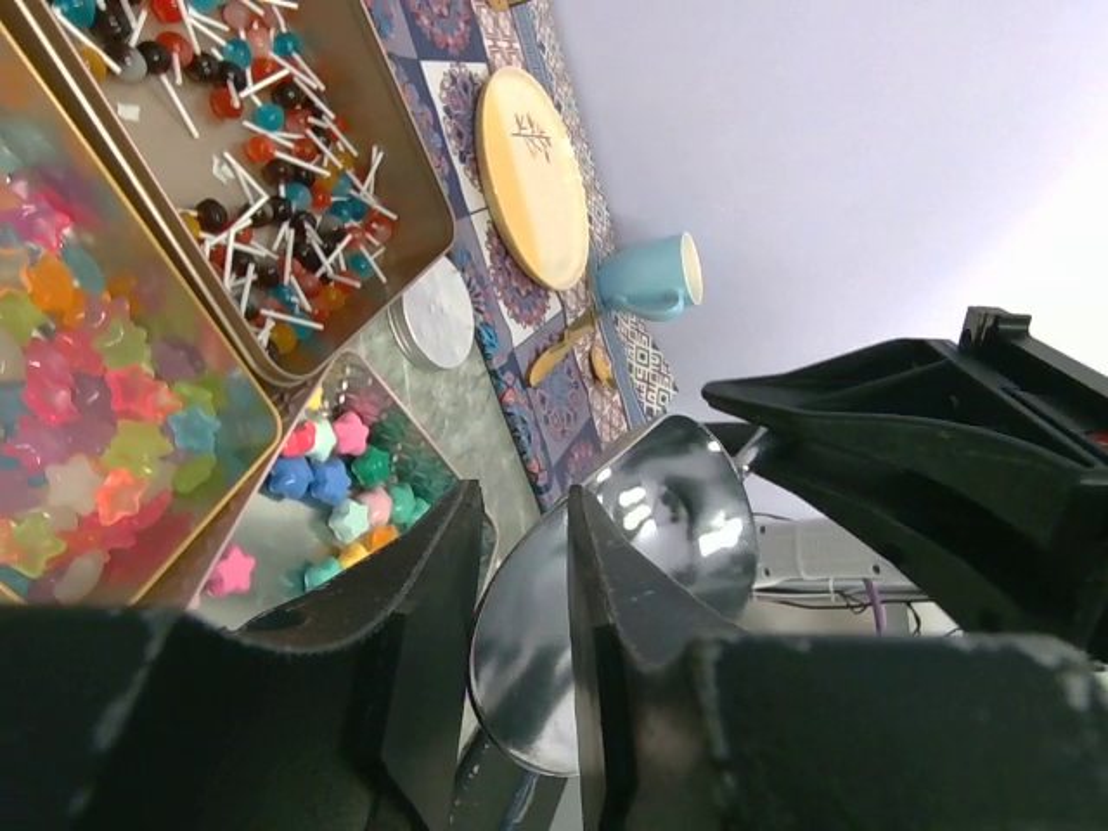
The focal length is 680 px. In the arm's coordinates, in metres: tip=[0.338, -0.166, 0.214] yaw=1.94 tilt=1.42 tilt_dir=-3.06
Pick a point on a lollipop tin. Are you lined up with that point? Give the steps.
Lollipop tin: pixel (407, 208)
Going straight down, the gripper lands at: (62, 556)
Offset right in the image ≈ 0.132 m
Offset up in the image ≈ 0.232 m
Image right, in the arm's axes = (cos(yaw), sin(yaw)) = (cos(1.94), sin(1.94)) = (-0.361, 0.933)
Image up, in the arm's axes = (-sin(yaw), cos(yaw)) = (-0.933, -0.361)
Move = offset right × image right + offset up × image up = 0.132 × (-0.361, 0.933) + 0.232 × (-0.933, -0.361) = (-0.264, 0.039) m
Target = tip + move = (0.338, -0.166) + (-0.264, 0.039) = (0.074, -0.127) m
Distance to move = √((-0.264)² + 0.039²) = 0.267 m
Lined up (within 0.02 m)? 0.267 ≥ 0.02, so no
